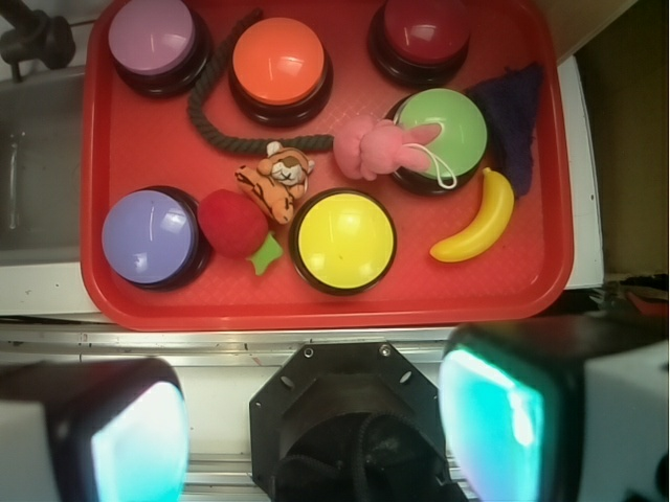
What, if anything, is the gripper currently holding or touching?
The gripper does not appear to be holding or touching anything.

What's the distance to the red tray located at x=148, y=303 from the camera position? Tell me briefly.
About 283 millimeters.

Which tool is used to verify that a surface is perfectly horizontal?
A spirit level

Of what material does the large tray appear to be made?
Moulded plastic

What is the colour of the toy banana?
The toy banana is yellow.

Compute the depth of the small pink plush bunny located at x=377, y=146 in camera coordinates. Tell me briefly.
239 millimeters from the camera.

